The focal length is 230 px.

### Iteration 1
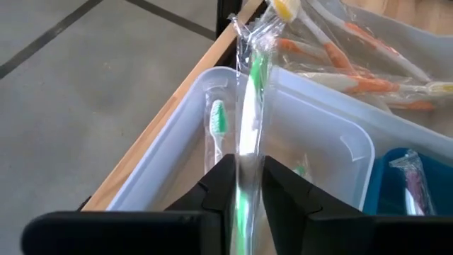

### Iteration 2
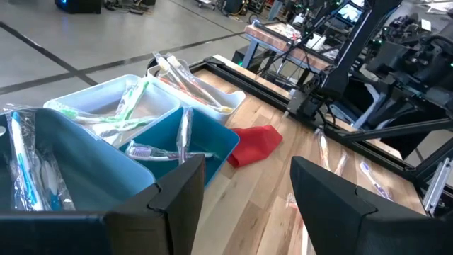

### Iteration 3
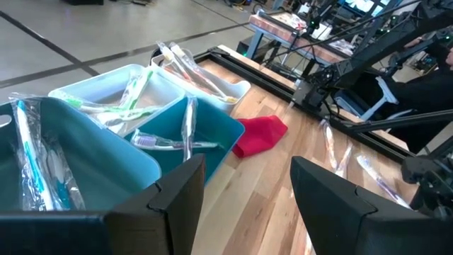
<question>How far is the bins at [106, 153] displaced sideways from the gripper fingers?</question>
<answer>left 16.9cm</answer>
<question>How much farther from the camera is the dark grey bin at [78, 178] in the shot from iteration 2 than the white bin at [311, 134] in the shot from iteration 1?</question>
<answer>13.8cm</answer>
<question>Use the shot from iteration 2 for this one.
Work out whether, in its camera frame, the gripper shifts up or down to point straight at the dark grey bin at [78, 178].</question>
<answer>down</answer>
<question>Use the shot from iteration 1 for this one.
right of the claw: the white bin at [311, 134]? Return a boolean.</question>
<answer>true</answer>
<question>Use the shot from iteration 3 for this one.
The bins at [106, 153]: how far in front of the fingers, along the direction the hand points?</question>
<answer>17.2cm</answer>
